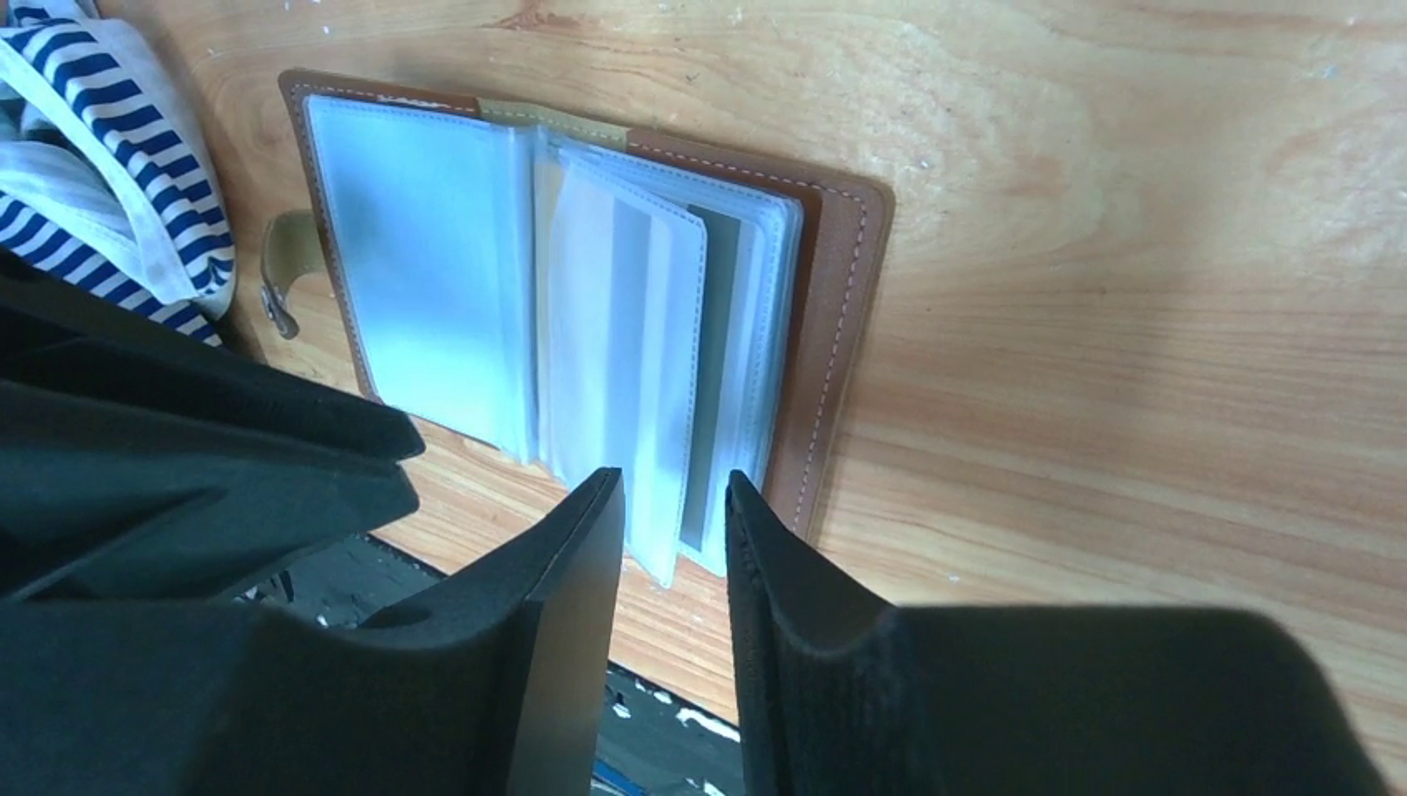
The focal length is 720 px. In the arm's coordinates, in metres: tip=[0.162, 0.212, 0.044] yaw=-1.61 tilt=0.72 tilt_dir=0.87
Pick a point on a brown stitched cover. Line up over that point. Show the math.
Brown stitched cover: pixel (847, 203)
Going straight down, the gripper lands at: (721, 448)
Offset right in the image ≈ 0.022 m
Offset up in the image ≈ 0.056 m
Image right, in the arm's axes = (cos(yaw), sin(yaw)) = (cos(-1.61), sin(-1.61)) = (-0.039, -0.999)
Image up, in the arm's axes = (-sin(yaw), cos(yaw)) = (0.999, -0.039)
Move = offset right × image right + offset up × image up = 0.022 × (-0.039, -0.999) + 0.056 × (0.999, -0.039) = (0.055, -0.024) m
Goal = tip + move = (0.162, 0.212) + (0.055, -0.024) = (0.217, 0.188) m
Distance to move = √(0.055² + (-0.024)²) = 0.060 m
Lined up before the move (within 0.02 m)? 0.060 ≥ 0.02, so no
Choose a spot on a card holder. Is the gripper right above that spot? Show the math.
Card holder: pixel (666, 368)
Going straight down, the gripper lands at: (721, 448)
Offset right in the image ≈ -0.012 m
Offset up in the image ≈ 0.019 m
Image right, in the arm's axes = (cos(yaw), sin(yaw)) = (cos(-1.61), sin(-1.61)) = (-0.039, -0.999)
Image up, in the arm's axes = (-sin(yaw), cos(yaw)) = (0.999, -0.039)
Move = offset right × image right + offset up × image up = -0.012 × (-0.039, -0.999) + 0.019 × (0.999, -0.039) = (0.019, 0.011) m
Goal = tip + move = (0.162, 0.212) + (0.019, 0.011) = (0.181, 0.223) m
Distance to move = √(0.019² + 0.011²) = 0.022 m
Lined up (within 0.02 m)? 0.022 ≥ 0.02, so no
